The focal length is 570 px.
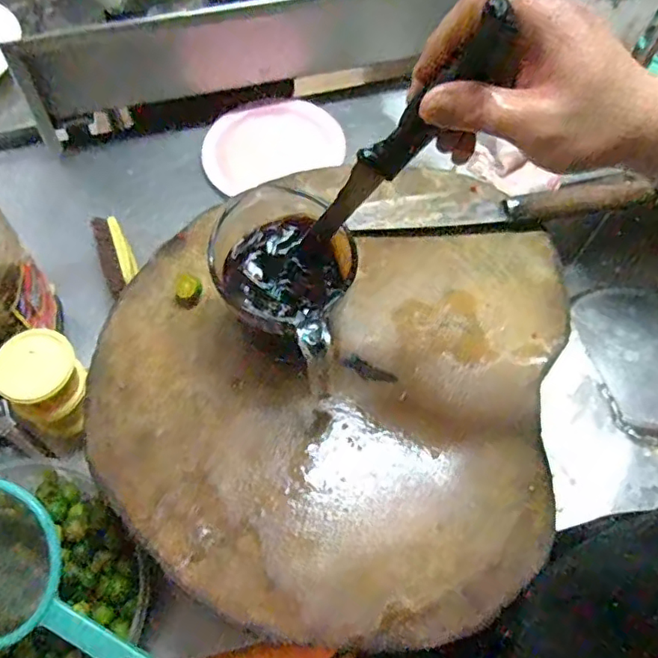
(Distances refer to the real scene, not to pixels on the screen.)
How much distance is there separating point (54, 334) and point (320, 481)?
328 millimetres

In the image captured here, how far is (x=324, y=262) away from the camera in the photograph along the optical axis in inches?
18.76

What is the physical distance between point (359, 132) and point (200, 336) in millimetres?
519

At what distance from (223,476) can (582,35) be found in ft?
1.237

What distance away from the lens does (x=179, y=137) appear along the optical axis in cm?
94.9

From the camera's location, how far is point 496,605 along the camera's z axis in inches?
16.50

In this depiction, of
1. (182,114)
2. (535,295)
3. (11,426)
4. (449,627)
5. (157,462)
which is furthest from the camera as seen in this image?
(182,114)

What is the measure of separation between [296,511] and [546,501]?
19.7cm

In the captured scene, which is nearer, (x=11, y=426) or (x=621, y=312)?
(x=11, y=426)

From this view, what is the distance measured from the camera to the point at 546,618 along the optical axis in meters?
0.405

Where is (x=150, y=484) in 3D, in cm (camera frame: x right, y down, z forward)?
(-14.9, 13.0, 46.0)

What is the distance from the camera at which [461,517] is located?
0.453 m

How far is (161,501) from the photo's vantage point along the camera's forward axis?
1.487ft

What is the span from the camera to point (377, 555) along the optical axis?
1.446 feet

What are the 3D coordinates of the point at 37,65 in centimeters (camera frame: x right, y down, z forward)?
(-39.5, -35.4, 77.2)

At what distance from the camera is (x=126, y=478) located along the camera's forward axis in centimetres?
46.3

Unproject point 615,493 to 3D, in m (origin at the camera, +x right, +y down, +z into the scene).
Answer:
(0.325, 0.189, 0.668)

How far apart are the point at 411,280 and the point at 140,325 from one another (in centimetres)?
26.3

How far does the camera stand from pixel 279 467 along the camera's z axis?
0.472m

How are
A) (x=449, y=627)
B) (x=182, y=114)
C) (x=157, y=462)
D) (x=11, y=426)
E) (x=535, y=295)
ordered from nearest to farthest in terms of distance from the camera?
1. (x=449, y=627)
2. (x=157, y=462)
3. (x=535, y=295)
4. (x=11, y=426)
5. (x=182, y=114)

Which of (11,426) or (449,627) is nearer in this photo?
(449,627)

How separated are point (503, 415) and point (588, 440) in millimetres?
276
